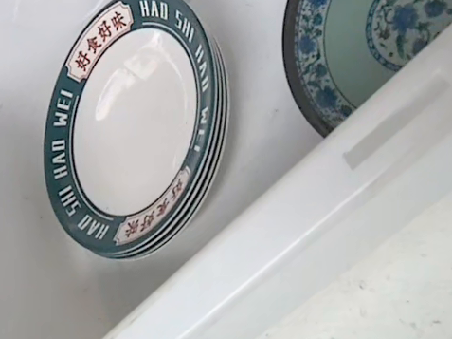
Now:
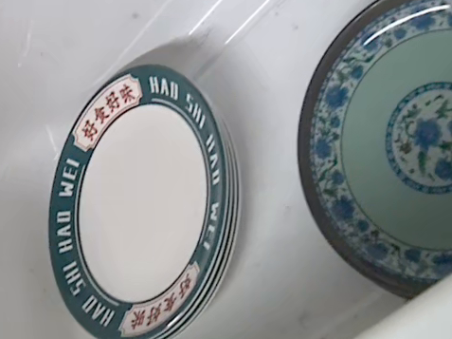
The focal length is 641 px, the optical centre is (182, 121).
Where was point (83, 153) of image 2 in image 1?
[77, 83]
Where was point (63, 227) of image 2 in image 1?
[58, 155]
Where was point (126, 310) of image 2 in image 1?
[120, 222]
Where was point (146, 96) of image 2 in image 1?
[137, 21]
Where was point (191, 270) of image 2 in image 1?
[183, 174]
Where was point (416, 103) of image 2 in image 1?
out of view
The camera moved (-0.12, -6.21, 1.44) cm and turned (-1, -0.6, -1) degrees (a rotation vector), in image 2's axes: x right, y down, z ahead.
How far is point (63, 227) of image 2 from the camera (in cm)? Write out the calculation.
Match in image 1: (58, 155)
Lens distortion: small, but non-square pixels can throw off triangulation
Estimated depth ≈ 49.7 cm
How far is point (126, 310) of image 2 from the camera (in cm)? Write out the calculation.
Match in image 1: (120, 222)
Lens distortion: small, but non-square pixels can throw off triangulation
Estimated depth ≈ 43.6 cm
